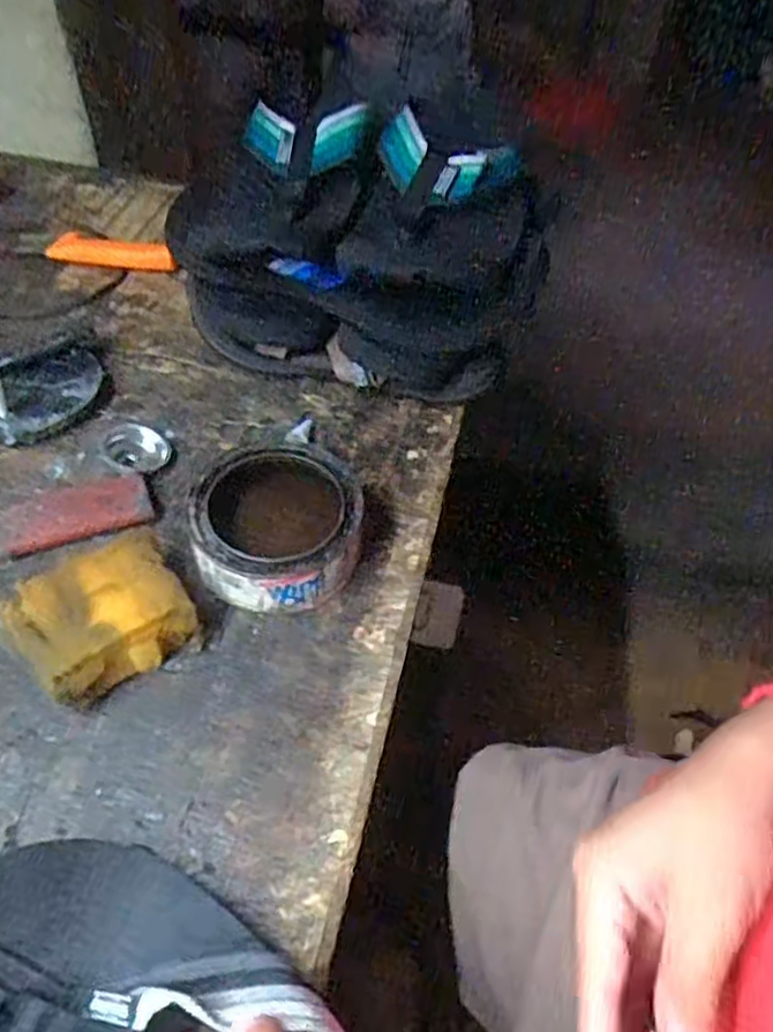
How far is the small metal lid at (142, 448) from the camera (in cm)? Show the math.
Edges: (102, 448), (173, 449)
Actual size ≈ 5.1 cm
Size in the image = √((173 − 102)² + (449 − 448)²) = 71 px
Focal length ≈ 750 px
Distance = focal length × actual size / size in the image = 750 × 5.1 / 71 = 53.9 cm
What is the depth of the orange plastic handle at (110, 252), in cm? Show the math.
Edges: (46, 247), (176, 265)
Actual size ≈ 11.5 cm
Size in the image = √((176 − 46)² + (265 − 247)²) = 131 px
Distance = focal length × actual size / size in the image = 750 × 11.5 / 131 = 65.8 cm
